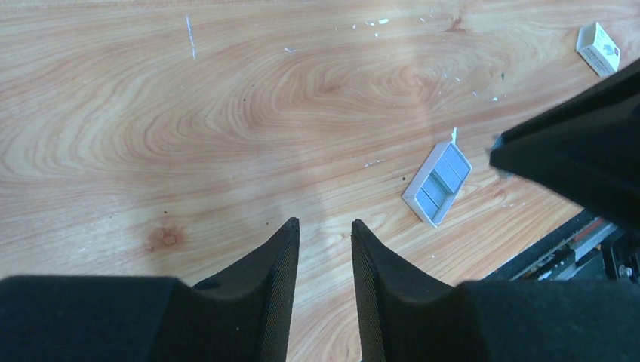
Where does the small white box @ column 598, row 50 sit laterally compared with the fingertips?
A: left: 0.284 meters B: right: 0.284 meters

B

find the forward offset of the small white box @ column 598, row 50 from the fingertips along the tool axis
A: 0.040 meters B: 0.136 meters C: 0.250 meters D: 0.074 meters

C

